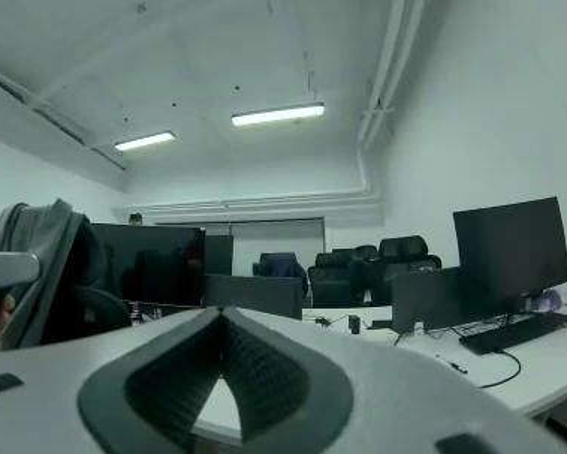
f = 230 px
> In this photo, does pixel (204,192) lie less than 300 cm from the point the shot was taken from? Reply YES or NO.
NO.
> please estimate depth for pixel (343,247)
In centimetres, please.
Looks like 381.3 cm.
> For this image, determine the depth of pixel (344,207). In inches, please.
It's roughly 152.3 in from the lens.
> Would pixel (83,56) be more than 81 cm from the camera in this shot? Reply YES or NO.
YES.
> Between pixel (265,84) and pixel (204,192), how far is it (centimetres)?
I get 238.1 cm.
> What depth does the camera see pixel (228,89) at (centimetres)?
Roughly 271.8 cm from the viewpoint.
